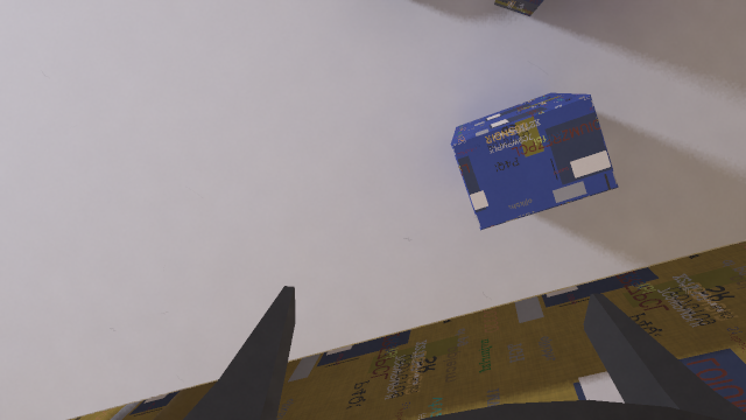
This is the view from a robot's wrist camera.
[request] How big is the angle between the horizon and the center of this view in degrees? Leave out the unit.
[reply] 74
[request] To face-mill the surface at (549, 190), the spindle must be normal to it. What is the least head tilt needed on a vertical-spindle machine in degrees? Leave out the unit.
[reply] 0
